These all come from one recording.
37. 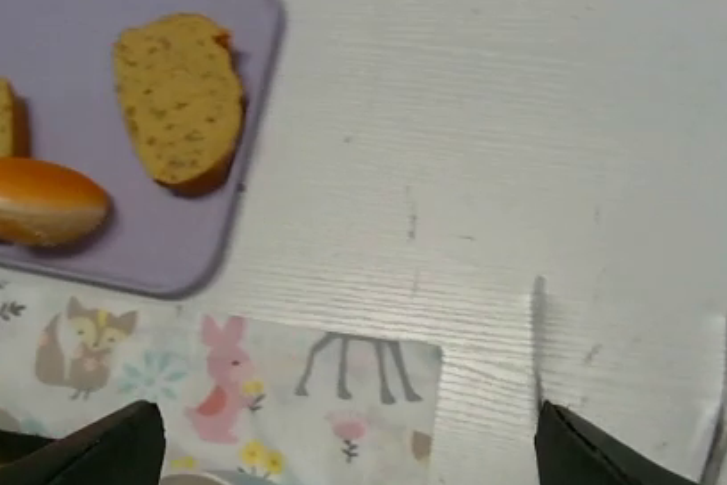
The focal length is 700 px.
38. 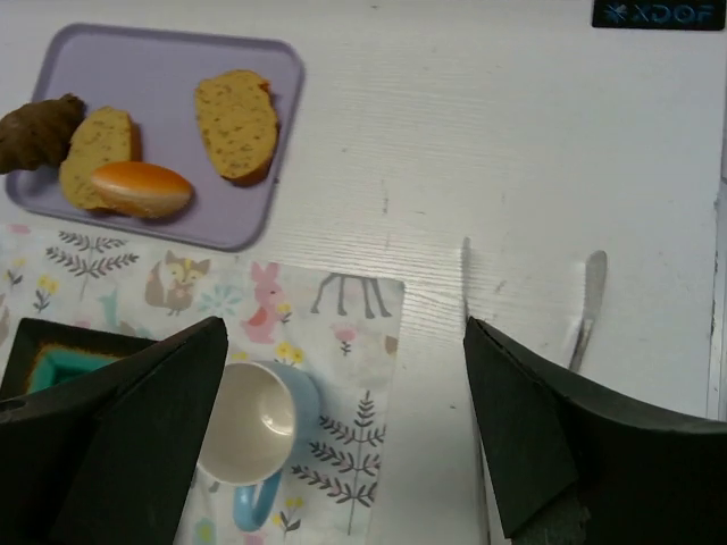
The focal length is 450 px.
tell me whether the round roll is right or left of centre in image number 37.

left

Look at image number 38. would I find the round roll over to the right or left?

left

